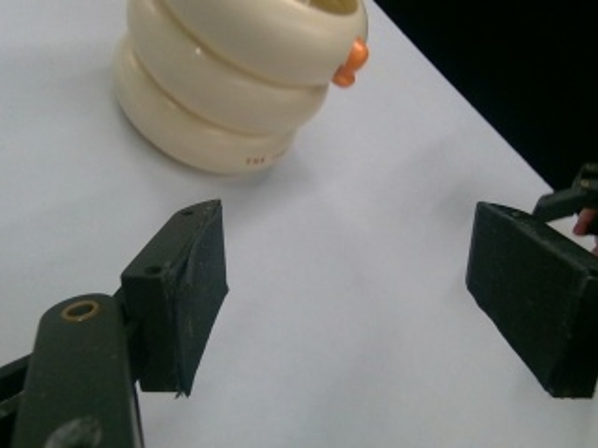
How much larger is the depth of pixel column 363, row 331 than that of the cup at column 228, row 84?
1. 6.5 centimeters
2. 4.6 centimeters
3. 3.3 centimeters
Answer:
2
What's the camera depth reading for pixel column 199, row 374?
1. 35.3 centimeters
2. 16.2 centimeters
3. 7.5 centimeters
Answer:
2
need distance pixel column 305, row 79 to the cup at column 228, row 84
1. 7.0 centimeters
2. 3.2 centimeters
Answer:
2
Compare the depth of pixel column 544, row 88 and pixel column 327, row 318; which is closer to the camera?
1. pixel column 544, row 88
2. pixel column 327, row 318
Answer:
2
